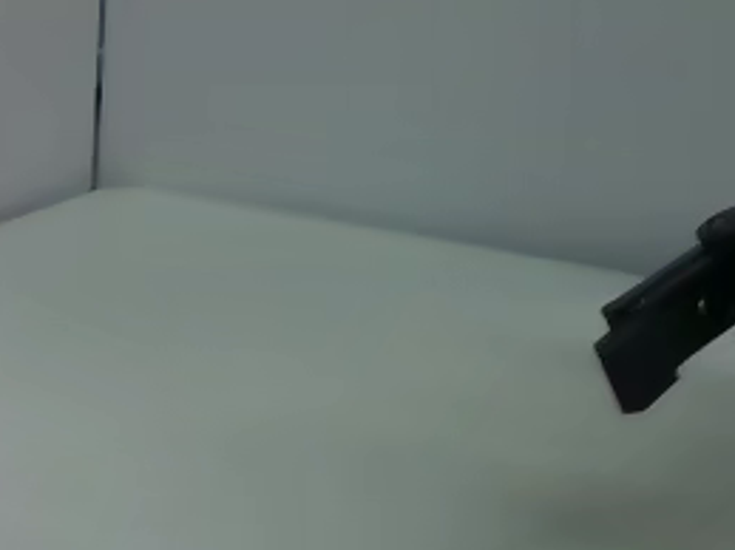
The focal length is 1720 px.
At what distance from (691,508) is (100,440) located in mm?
213

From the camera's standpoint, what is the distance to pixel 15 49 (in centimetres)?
88.2

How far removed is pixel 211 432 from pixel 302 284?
206 mm

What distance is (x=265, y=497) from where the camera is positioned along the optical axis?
58.5 cm

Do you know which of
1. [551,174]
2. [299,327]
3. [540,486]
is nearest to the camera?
[540,486]

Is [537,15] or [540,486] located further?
[537,15]

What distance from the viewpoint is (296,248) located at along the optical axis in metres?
0.90

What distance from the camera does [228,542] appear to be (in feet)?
1.80

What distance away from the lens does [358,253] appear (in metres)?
0.90

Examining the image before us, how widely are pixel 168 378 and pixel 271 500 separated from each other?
4.82 inches

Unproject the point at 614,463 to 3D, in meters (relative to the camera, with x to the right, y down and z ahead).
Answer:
(0.092, 0.071, 0.647)

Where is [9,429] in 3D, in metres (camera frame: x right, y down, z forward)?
(-0.130, 0.056, 0.623)

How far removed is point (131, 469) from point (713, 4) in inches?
17.02

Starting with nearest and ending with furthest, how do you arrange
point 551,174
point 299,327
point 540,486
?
point 540,486 < point 299,327 < point 551,174

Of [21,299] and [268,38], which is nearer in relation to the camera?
[21,299]

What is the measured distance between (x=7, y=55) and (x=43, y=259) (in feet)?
0.36

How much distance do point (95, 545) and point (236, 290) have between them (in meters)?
0.29

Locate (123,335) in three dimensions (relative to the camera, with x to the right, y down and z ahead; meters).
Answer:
(-0.105, 0.026, 0.738)

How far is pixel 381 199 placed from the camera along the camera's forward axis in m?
0.95

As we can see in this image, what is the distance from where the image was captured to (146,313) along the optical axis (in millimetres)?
771

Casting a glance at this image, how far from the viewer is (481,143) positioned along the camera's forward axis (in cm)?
93.3

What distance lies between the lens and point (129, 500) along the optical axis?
57.4 cm

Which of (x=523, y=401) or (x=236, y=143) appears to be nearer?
(x=523, y=401)
